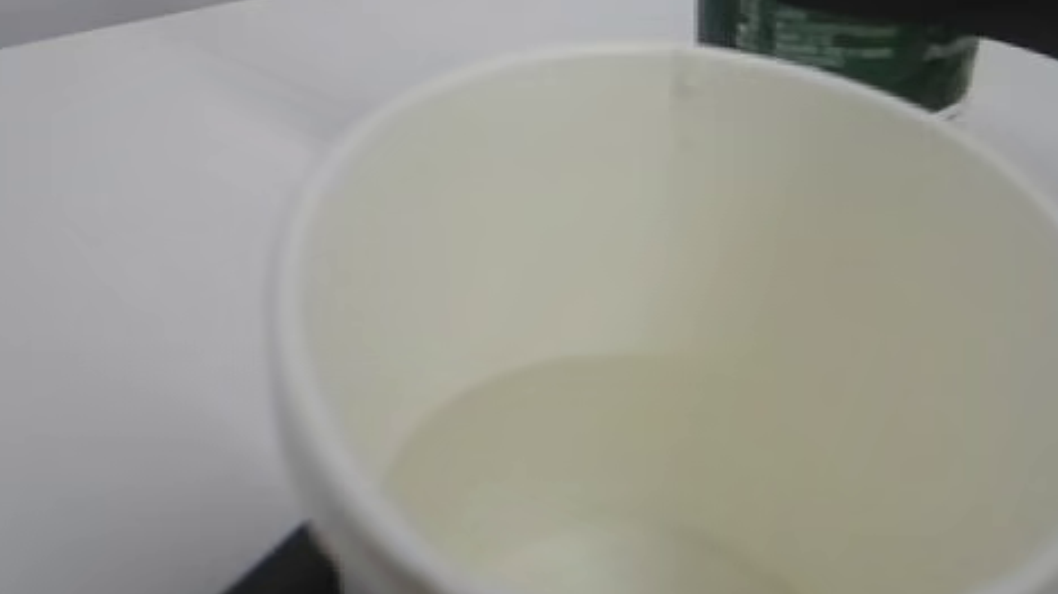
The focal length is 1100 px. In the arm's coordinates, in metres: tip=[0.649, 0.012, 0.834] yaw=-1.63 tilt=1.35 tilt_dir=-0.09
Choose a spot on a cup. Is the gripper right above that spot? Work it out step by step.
Cup: pixel (701, 439)
Going straight down, the gripper lands: below the picture
Error right in the picture ~ 0.007 m
Error up in the picture ~ 0.020 m
Picture right, in the arm's axes = (cos(yaw), sin(yaw)) = (cos(-1.63), sin(-1.63)) = (-0.059, -0.998)
Picture up, in the arm's axes = (-sin(yaw), cos(yaw)) = (0.998, -0.059)
Move = error right * picture right + error up * picture up = 0.007 * (-0.059, -0.998) + 0.020 * (0.998, -0.059) = (0.020, -0.008) m
Goal = tip + move = (0.649, 0.012) + (0.020, -0.008) = (0.669, 0.004) m
Distance to move = sqrt(0.020**2 + (-0.008)**2) = 0.022 m
Lined up (within 0.02 m)? 0.022 >= 0.02, so no
